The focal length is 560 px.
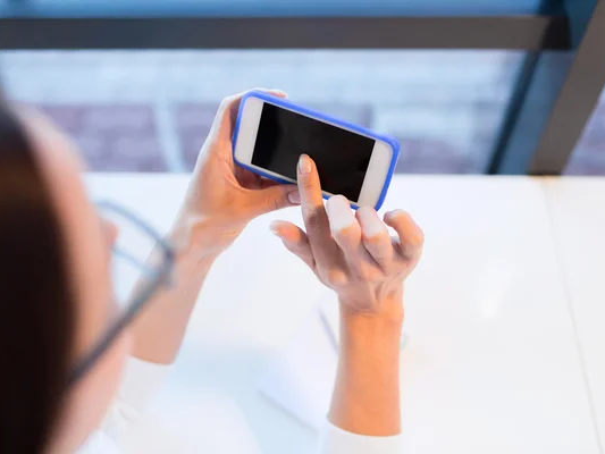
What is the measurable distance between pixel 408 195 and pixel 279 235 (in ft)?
1.03

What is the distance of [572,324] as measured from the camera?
66 cm

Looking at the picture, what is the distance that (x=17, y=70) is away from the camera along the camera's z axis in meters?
1.13

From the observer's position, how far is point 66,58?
1107 millimetres

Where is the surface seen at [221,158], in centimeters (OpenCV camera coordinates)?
(-8, -7, 54)

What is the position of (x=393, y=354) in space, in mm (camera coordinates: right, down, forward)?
(82, 116, 512)

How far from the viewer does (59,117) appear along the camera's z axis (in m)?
1.23

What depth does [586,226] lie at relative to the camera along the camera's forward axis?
0.73m

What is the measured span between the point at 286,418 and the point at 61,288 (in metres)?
0.41

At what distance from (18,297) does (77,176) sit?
0.27 ft

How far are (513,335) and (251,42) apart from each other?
45 centimetres

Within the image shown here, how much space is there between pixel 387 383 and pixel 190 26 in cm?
43

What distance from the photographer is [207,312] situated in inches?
26.8

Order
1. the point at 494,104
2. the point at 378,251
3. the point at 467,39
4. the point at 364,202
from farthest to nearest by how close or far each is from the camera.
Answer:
the point at 494,104, the point at 467,39, the point at 364,202, the point at 378,251

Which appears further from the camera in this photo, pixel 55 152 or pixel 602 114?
pixel 602 114

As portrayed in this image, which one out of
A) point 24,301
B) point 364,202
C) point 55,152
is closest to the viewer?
point 24,301

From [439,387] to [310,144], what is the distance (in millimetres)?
312

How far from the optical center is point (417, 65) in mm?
1063

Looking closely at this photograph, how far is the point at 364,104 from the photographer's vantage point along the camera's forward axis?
1.15m

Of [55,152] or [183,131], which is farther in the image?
[183,131]

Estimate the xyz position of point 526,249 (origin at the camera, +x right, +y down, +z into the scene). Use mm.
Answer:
(280, 28, 707)

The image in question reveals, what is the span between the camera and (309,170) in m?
0.48

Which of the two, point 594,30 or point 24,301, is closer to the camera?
point 24,301
